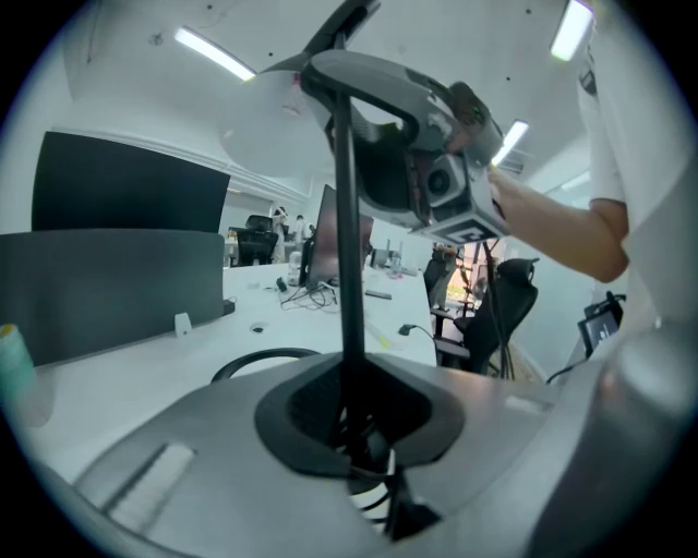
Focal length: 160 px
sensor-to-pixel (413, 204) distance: 119 mm
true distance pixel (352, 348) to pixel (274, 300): 653 mm
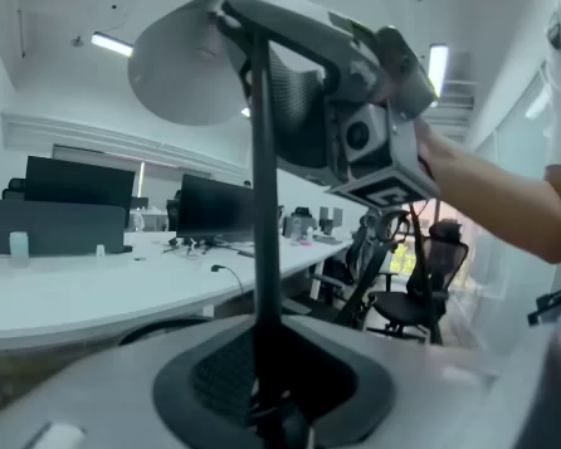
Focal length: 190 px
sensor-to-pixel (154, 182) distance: 3597 mm
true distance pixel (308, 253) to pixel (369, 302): 701 mm
